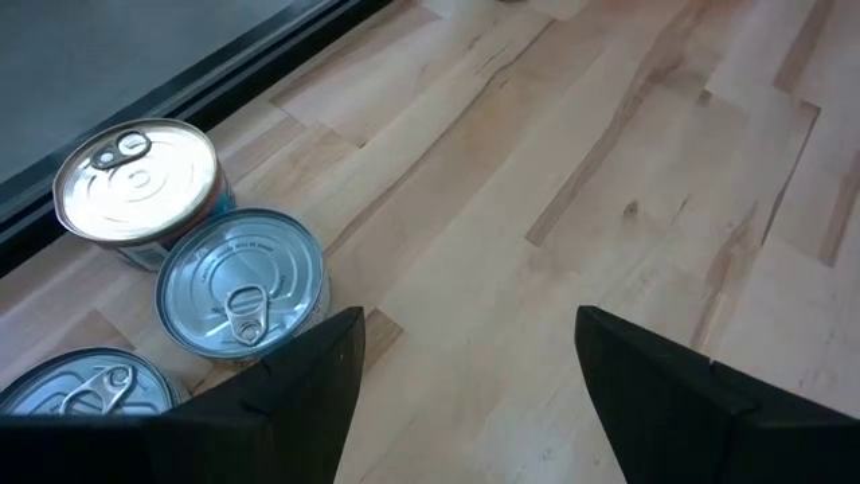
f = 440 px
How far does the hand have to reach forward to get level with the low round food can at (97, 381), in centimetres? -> 7.0 centimetres
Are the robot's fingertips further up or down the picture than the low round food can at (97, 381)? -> Up
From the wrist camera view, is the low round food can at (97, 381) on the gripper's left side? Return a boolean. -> True
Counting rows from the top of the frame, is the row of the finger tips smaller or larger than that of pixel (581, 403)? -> Smaller
